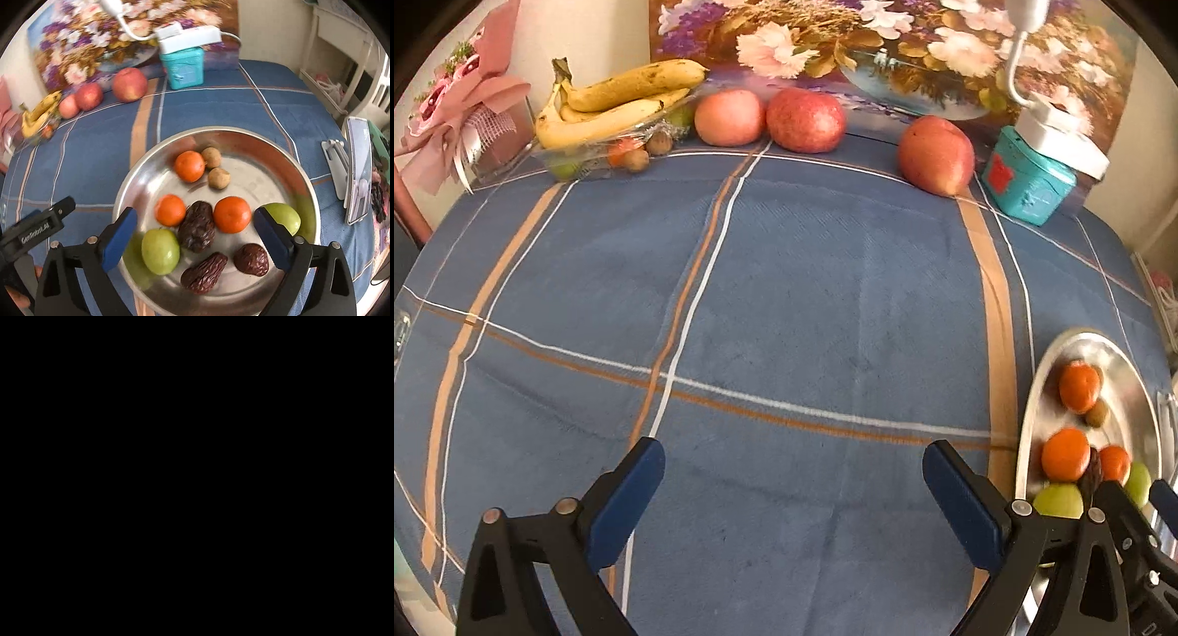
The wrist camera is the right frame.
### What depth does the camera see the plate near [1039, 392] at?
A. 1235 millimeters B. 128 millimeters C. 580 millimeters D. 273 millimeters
B.

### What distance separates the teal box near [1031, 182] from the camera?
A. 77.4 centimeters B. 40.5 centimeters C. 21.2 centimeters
C.

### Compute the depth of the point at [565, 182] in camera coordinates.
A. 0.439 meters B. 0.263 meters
B.

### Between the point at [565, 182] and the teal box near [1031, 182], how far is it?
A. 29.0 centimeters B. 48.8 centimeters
B.

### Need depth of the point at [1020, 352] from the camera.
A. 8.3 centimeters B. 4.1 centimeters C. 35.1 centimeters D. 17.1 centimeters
D.

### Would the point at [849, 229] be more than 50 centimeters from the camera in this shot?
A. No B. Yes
A.

